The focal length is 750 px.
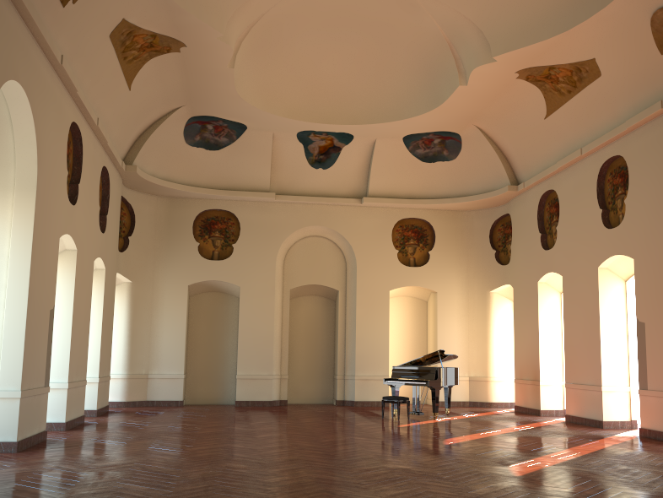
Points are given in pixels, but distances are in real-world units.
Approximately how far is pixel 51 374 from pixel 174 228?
23.9 feet

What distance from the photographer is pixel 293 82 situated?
684 inches

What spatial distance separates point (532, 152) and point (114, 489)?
12.7 meters

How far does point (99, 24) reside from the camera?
38.1ft

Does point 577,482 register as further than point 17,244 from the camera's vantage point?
No

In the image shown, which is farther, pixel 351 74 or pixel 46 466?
pixel 351 74

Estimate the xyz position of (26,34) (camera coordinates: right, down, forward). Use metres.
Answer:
(-3.83, -2.70, 9.56)

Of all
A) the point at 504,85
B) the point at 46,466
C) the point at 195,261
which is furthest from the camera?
the point at 195,261

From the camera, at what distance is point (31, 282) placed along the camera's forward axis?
1024cm

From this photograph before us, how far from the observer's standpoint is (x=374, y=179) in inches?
780

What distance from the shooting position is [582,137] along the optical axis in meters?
14.8

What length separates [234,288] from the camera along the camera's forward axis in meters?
19.8

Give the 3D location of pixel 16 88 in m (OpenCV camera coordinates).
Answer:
(-3.92, -2.01, 9.51)

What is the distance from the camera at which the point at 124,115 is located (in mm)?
15409

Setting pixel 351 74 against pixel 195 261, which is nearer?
pixel 351 74

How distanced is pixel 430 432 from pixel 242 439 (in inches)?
131

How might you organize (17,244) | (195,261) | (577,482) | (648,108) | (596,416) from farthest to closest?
(195,261), (596,416), (648,108), (17,244), (577,482)

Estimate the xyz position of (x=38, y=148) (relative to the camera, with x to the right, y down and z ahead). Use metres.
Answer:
(-3.97, -1.37, 10.32)

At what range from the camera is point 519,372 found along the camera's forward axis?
18078 mm

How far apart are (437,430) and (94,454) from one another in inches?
236

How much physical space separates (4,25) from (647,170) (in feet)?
32.8

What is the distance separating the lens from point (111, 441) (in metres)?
11.2

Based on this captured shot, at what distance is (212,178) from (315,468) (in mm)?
11831
